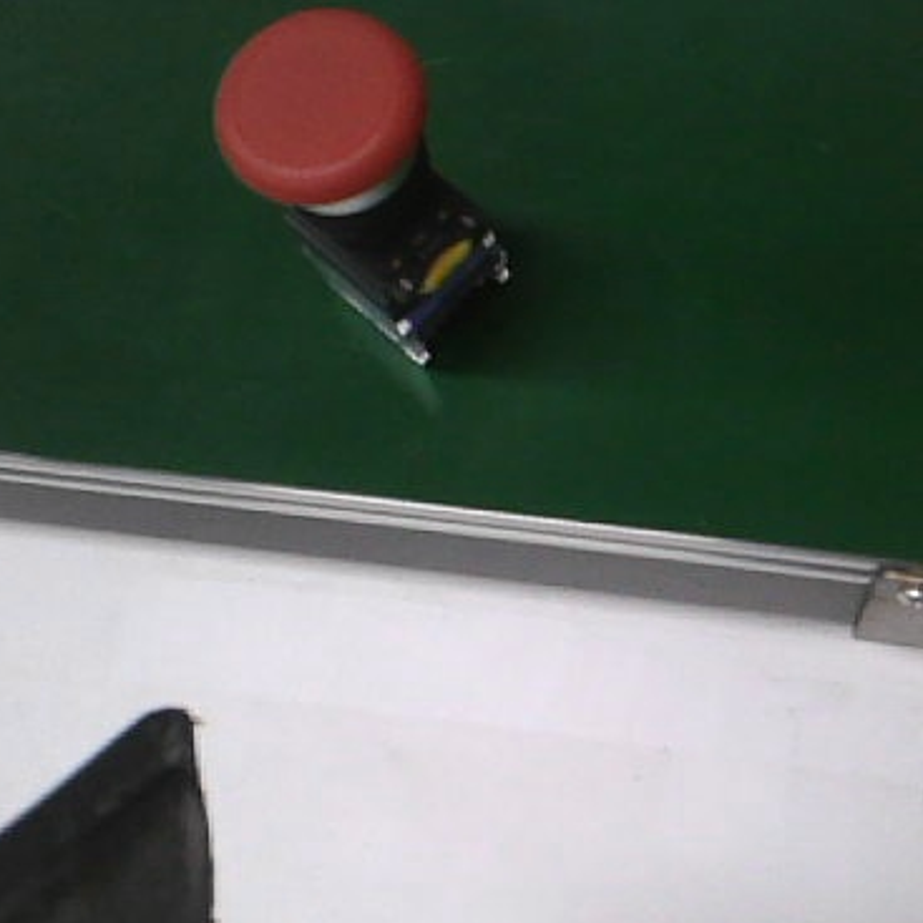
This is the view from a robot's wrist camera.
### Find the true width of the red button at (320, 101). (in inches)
1.5 inches

